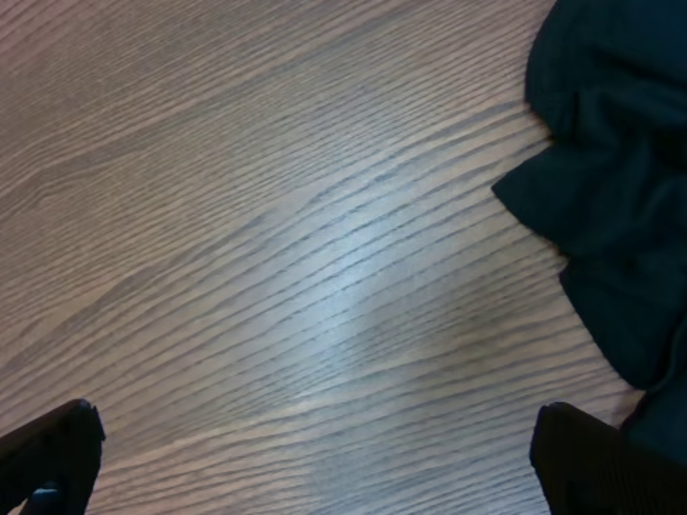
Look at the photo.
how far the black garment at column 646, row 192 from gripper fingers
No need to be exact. Roughly 9in
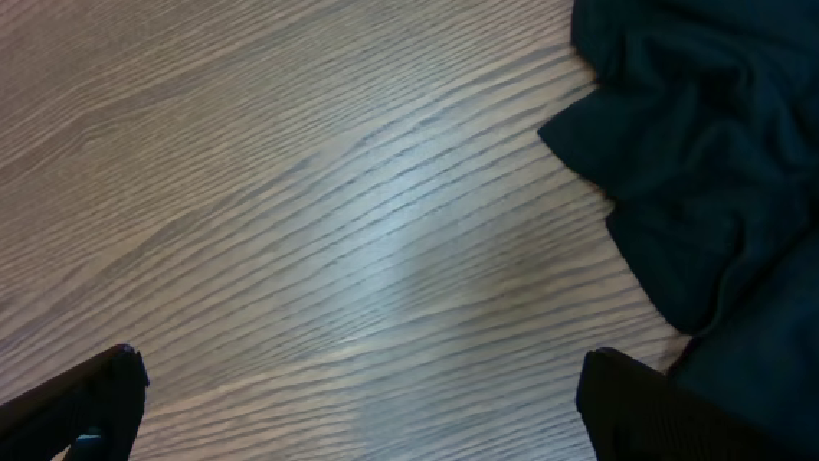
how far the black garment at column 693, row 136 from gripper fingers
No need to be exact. Roughly 9in
